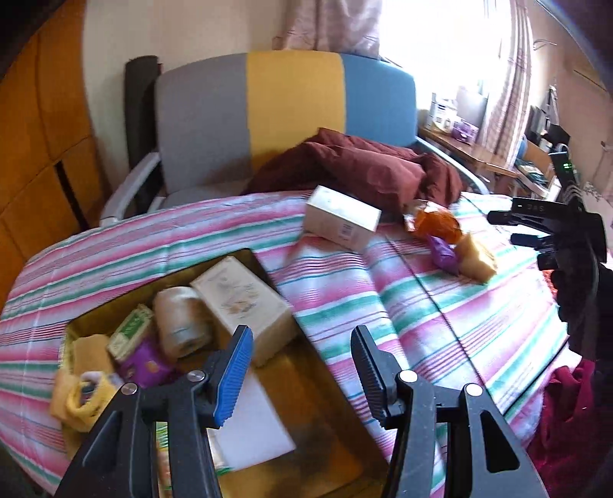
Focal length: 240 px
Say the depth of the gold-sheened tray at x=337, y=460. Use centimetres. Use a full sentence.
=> The distance from the camera to the gold-sheened tray at x=337, y=460 is 15.8 cm.
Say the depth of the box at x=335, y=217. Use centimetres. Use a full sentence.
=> The distance from the camera to the box at x=335, y=217 is 30.5 cm.
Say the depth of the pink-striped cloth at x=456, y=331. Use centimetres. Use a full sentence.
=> The distance from the camera to the pink-striped cloth at x=456, y=331 is 24.1 cm.
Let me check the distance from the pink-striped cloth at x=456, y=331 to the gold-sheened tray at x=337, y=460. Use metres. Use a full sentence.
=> The straight-line distance between the pink-striped cloth at x=456, y=331 and the gold-sheened tray at x=337, y=460 is 0.204 m.
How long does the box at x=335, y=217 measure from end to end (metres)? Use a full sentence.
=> Measured along its longest side, the box at x=335, y=217 is about 0.097 m.
